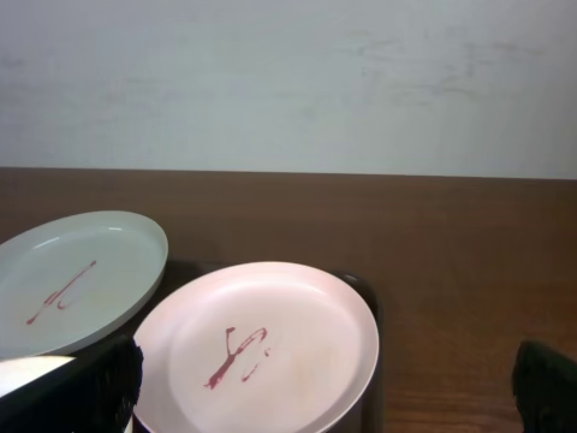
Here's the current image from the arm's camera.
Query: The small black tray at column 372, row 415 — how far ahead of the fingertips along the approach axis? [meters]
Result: 0.111m
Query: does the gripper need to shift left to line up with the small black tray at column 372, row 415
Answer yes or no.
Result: no
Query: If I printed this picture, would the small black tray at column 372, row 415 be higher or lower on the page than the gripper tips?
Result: lower
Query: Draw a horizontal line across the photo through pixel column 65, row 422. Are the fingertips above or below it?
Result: above
